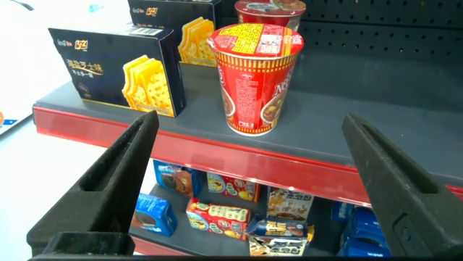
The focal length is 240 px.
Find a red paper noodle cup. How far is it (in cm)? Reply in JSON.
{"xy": [255, 76], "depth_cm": 21.2}
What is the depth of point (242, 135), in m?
0.268
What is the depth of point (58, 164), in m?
1.467
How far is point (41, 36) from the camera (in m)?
1.766
